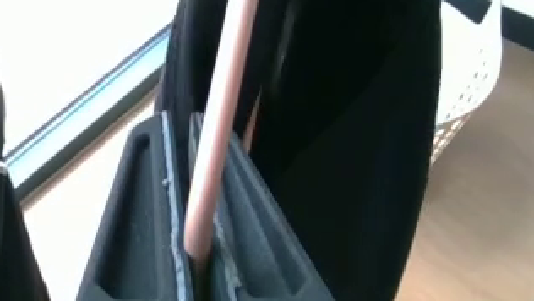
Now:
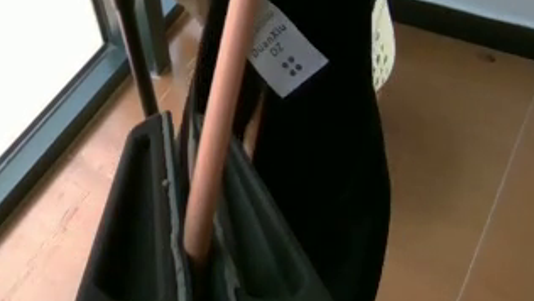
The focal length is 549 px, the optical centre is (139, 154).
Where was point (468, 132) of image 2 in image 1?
out of view
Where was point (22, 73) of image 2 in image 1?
[98, 29]
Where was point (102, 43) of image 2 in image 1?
[182, 9]
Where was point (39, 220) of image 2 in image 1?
[91, 179]
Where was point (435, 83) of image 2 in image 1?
[530, 108]
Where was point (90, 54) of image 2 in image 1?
[168, 20]
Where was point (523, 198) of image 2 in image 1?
out of view
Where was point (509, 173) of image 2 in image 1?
out of view
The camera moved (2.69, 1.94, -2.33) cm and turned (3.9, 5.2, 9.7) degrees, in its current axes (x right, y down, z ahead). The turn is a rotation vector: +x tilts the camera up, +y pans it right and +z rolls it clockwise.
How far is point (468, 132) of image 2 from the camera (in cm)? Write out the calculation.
Same point in image 1: out of view, so can't triangulate
Estimated depth ≈ 126.5 cm
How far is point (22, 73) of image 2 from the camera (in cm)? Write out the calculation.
Same point in image 1: (98, 29)
Lens distortion: small
Corrected for the turn = (98, 29) rotated by (-3.9, -5.2, -9.7) degrees = (31, 79)
Parallax in x = 31 − 22 = 9 px, too small to triangulate
Estimated depth ≈ 136.9 cm
